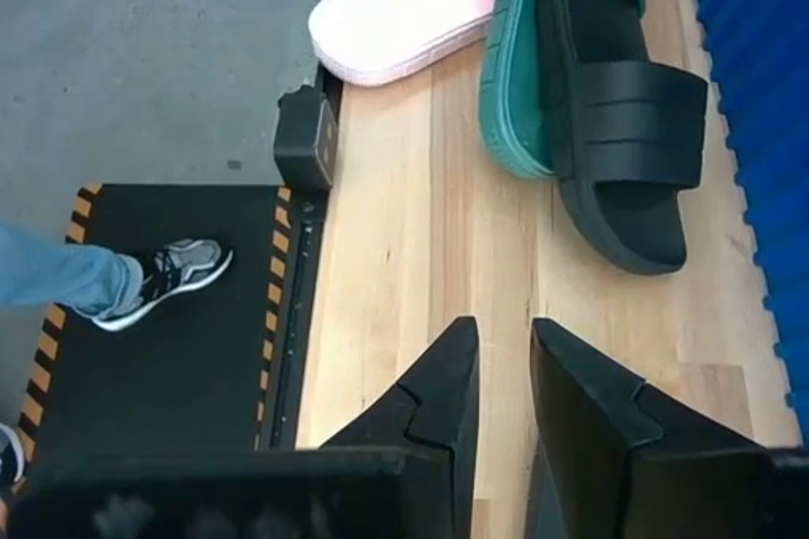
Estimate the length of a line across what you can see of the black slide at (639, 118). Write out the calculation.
Physical size ≈ 9.2 cm
Opposite edges: (544, 124), (704, 115)
Size in pixels = √((704 - 544)² + (124 - 115)²) = 160 px
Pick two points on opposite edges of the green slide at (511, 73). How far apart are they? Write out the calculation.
Physical size ≈ 3.6 cm
Opposite edges: (482, 76), (539, 72)
Size in pixels = √((539 - 482)² + (76 - 72)²) = 57 px
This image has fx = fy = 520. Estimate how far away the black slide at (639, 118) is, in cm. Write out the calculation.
Depth = focal length × physical size / size in pixels = 520 × 9.2 / 160 = 29.9 cm
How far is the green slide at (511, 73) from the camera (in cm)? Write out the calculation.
Depth = focal length × physical size / size in pixels = 520 × 3.6 / 57 = 32.8 cm
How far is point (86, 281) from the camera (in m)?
0.94
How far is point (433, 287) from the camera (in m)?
0.33
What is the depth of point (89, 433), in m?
0.97
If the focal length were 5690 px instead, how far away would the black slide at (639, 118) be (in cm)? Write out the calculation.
Depth = focal length × physical size / size in pixels = 5690 × 9.2 / 160 = 327.2 cm
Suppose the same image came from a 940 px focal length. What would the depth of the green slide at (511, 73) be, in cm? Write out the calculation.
Depth = focal length × physical size / size in pixels = 940 × 3.6 / 57 = 59.4 cm
